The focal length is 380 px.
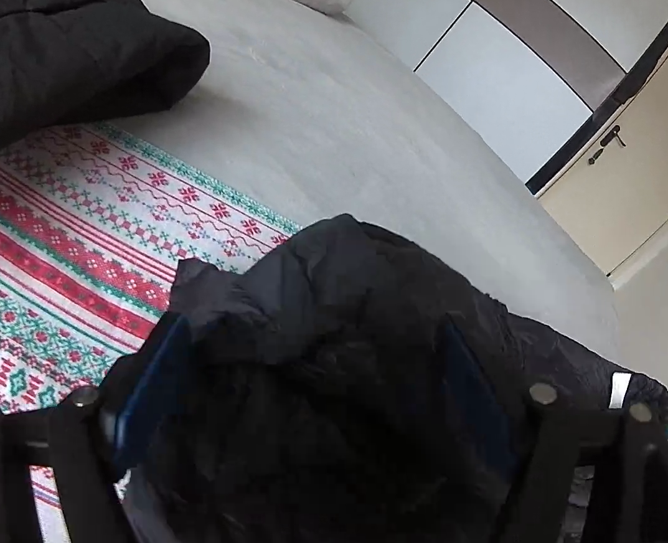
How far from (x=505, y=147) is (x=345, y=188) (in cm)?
181.7

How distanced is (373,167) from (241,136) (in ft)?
0.721

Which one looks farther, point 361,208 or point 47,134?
point 361,208

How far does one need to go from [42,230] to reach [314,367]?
0.614 feet

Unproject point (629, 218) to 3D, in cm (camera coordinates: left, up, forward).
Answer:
(-208.0, 29.4, 209.4)

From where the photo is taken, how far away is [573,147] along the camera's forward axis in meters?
1.717

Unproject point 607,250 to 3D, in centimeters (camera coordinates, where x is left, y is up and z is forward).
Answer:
(-196.9, 8.3, 224.9)

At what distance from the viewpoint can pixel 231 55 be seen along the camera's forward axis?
48.8 cm

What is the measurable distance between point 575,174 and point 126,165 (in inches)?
107.07

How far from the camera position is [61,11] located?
0.526 ft

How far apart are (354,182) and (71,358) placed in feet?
1.250

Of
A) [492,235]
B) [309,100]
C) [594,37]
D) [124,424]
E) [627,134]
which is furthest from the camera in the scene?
[627,134]

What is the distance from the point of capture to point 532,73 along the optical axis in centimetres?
167.2

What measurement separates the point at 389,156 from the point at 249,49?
291 mm

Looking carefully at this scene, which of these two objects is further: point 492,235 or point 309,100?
point 492,235

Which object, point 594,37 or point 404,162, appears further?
point 594,37

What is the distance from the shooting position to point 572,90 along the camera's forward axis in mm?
1603

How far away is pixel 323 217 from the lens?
0.382 meters

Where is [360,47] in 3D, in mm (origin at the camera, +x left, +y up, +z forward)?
(-91, 700, 1060)

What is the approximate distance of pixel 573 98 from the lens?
1.614 metres

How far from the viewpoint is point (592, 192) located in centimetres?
218.0

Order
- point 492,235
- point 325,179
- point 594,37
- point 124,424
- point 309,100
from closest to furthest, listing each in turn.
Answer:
1. point 124,424
2. point 325,179
3. point 309,100
4. point 492,235
5. point 594,37

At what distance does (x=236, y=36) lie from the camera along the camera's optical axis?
1.781ft
